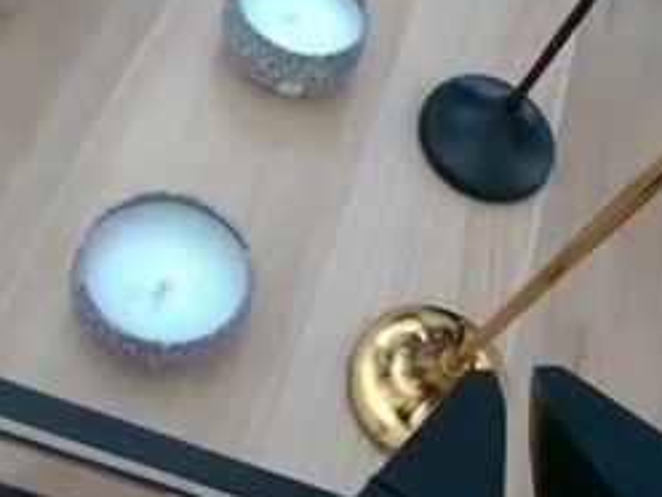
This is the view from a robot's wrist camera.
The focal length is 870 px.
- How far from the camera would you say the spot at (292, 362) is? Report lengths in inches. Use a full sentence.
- The estimated depth of the spot at (292, 362) from the camera is 13.3 in.
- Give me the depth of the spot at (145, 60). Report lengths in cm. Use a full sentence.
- The distance from the camera to the spot at (145, 60) is 38.1 cm.
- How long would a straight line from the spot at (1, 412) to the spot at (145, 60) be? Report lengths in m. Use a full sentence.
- The distance separating the spot at (1, 412) and the spot at (145, 60) is roughly 0.171 m.
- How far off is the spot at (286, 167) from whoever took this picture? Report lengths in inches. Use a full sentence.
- The spot at (286, 167) appears at a camera distance of 14.8 in.
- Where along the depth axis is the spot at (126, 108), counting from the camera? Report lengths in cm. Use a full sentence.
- The distance from the camera to the spot at (126, 108) is 36.8 cm.
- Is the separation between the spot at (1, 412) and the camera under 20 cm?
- no
